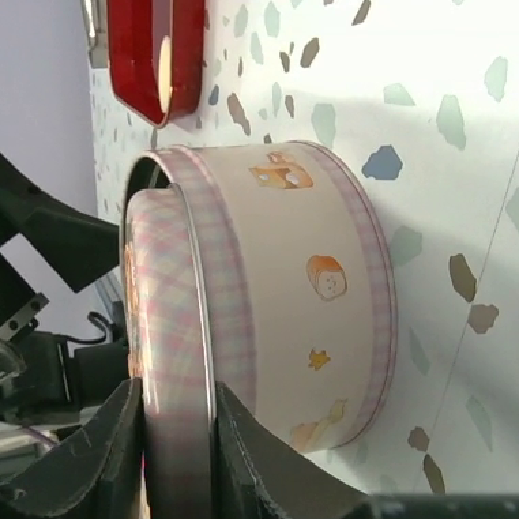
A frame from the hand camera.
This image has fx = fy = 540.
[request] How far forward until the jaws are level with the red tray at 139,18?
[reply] approx. 359 millimeters
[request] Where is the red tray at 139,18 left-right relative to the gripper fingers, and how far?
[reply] left: 32 millimeters
